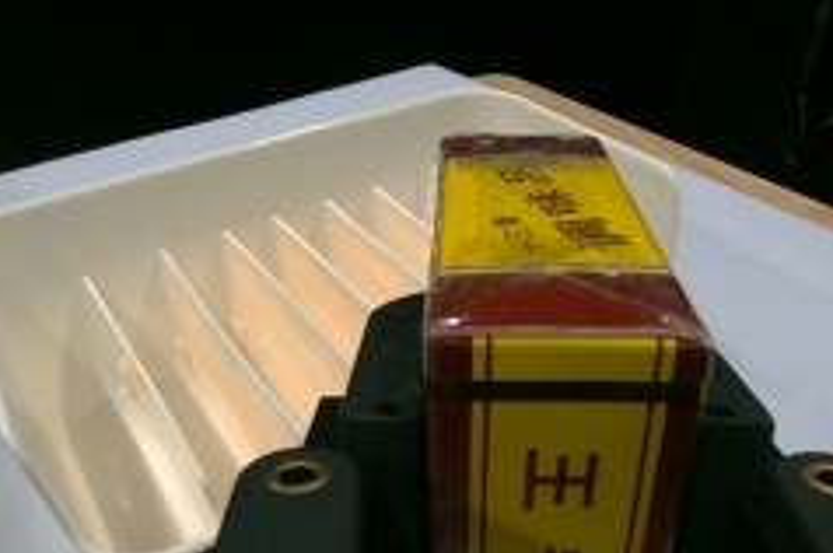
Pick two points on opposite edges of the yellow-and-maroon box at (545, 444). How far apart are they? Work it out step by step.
Real size ≈ 2.5 cm
Opposite edges: (428, 444), (691, 444)
Size in the image = 691 − 428 = 263 px
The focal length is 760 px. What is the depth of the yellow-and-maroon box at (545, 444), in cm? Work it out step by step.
Distance from the camera = focal length × real size ÷ size in the image = 760 × 2.5 ÷ 263 = 7.2 cm
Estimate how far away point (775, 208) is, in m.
0.45
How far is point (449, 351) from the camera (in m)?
0.07
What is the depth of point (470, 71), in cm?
147.7
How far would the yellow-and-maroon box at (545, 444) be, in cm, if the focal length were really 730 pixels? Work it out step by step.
Distance from the camera = focal length × real size ÷ size in the image = 730 × 2.5 ÷ 263 = 6.9 cm
